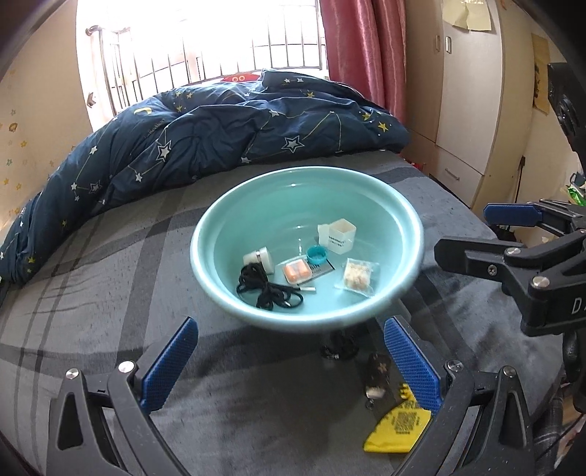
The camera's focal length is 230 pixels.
How far from the camera would you say the spot at pixel (257, 71) is?
A) 1.30 m
B) 0.65 m
Answer: A
Distance of the spot at pixel (258, 221) from the lens?
A) 0.35 m
B) 0.49 m
Answer: A
When you look at this photo, can you tell me which of the two, the spot at pixel (232, 220) or the spot at pixel (277, 323), is positioned farther away from the camera that took it?
A) the spot at pixel (277, 323)
B) the spot at pixel (232, 220)
Answer: B
What is the distance between the camera and the spot at pixel (364, 313)?
A) 0.16 m
B) 0.10 m
Answer: A
How far from the camera would you say the spot at pixel (284, 395) is?
A) 0.10 m
B) 0.20 m
Answer: B
Range to the spot at pixel (392, 153)?
A) 1.17 m
B) 0.58 m
C) 0.82 m
Answer: B
Determine the distance from the spot at pixel (392, 153) to the spot at pixel (277, 323).
A) 0.63 m
B) 0.37 m
Answer: A
